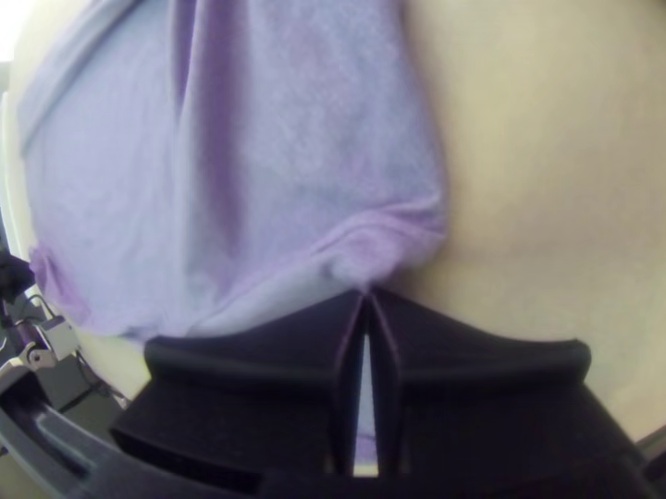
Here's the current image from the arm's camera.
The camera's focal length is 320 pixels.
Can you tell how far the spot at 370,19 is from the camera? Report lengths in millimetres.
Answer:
I'd say 100 millimetres.
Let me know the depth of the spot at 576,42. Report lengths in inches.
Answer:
Estimated at 2.9 inches.
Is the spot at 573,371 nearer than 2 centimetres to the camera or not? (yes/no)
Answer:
no
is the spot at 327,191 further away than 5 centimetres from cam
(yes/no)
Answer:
yes
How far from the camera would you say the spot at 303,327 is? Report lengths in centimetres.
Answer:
Somewhere near 6.6 centimetres.
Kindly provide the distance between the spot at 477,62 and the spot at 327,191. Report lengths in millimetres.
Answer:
About 78 millimetres.
